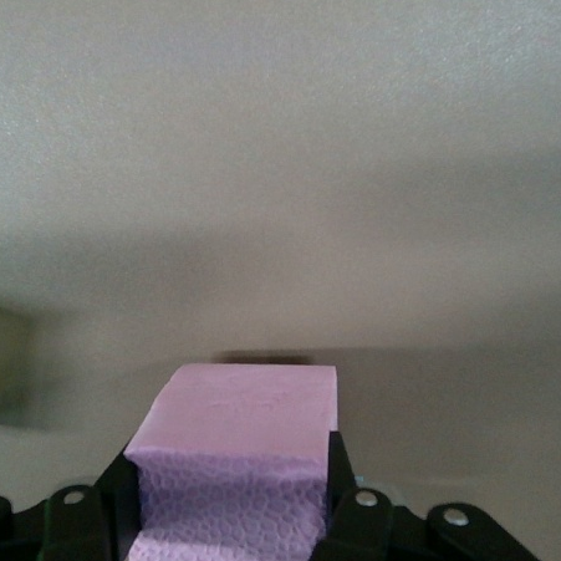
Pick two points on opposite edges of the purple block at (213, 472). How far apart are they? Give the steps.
Actual size ≈ 4.8 cm
Endpoints: (141, 472), (326, 472)
Size in the image = 326 − 141 = 185 px
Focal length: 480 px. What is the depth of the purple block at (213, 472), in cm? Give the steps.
Depth = focal length × actual size / size in the image = 480 × 4.8 / 185 = 12.5 cm
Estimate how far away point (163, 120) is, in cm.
18.1
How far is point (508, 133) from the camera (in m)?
0.177
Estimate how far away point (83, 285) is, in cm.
19.9
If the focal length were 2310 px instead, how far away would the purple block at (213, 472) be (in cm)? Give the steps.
Depth = focal length × actual size / size in the image = 2310 × 4.8 / 185 = 59.9 cm
